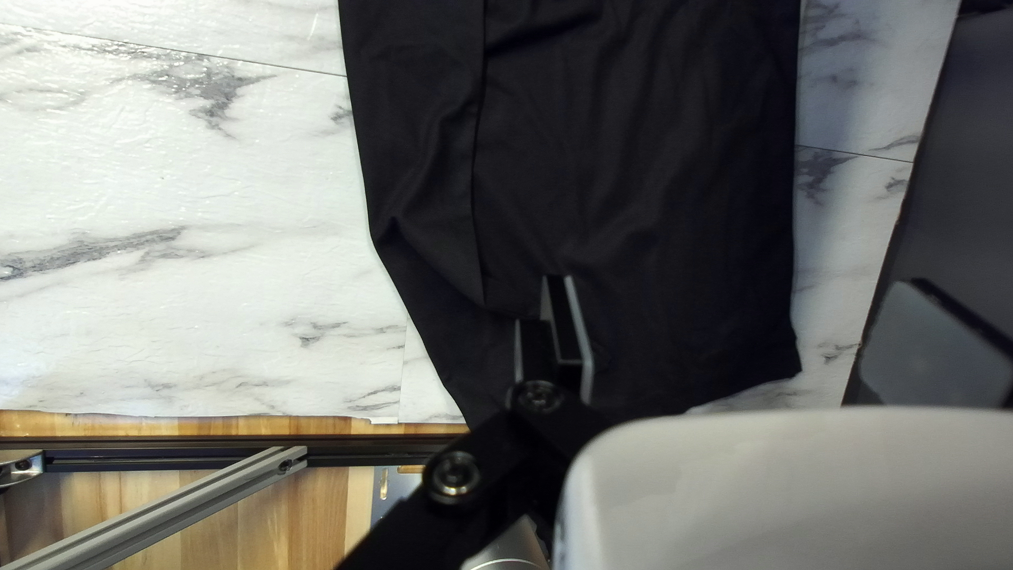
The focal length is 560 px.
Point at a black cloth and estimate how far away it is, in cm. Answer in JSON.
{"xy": [575, 123], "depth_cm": 44.7}
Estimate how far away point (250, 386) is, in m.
0.447
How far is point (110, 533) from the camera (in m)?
0.339
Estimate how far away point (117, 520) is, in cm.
35.4
